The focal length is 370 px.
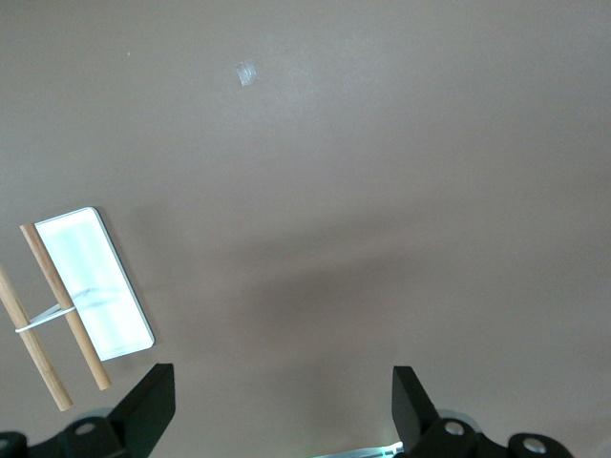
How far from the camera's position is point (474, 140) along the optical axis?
0.515 meters

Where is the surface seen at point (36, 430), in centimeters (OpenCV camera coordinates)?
(-47.6, 34.7, 64.5)

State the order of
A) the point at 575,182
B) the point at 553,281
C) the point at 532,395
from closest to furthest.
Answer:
the point at 575,182 < the point at 553,281 < the point at 532,395

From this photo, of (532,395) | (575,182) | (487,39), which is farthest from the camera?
(532,395)

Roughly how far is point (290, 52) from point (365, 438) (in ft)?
2.062

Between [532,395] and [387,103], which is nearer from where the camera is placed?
[387,103]

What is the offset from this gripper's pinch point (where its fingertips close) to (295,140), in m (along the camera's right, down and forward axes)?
(-0.008, -0.192, 0.355)

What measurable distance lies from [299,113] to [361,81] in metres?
0.094

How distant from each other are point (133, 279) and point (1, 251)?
0.206m

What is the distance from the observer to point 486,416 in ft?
2.045

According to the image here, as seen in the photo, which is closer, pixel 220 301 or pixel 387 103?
pixel 387 103

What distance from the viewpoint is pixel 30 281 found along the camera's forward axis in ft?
1.895

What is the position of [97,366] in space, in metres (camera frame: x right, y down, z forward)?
(-0.283, 0.180, 0.492)

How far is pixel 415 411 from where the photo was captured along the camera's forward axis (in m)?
0.115

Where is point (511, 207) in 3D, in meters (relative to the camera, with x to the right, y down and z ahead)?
(0.296, -0.037, 0.537)

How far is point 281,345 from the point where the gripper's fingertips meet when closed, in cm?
45.1

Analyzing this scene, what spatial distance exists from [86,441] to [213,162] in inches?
18.30

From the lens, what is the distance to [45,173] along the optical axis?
0.537 metres

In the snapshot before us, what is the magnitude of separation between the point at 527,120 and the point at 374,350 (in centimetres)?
40.7

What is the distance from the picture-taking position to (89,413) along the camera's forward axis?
2.084 feet

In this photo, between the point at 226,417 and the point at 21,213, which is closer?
the point at 21,213

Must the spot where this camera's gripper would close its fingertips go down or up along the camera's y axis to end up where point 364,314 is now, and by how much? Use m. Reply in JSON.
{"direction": "down", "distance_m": 0.066}

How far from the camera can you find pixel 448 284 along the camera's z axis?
1.862 ft

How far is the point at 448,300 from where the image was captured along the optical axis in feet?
1.882

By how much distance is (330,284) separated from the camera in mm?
571

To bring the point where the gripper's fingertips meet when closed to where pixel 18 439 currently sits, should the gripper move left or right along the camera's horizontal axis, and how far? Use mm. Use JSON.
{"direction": "left", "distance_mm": 67}

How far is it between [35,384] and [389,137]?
2.307 feet
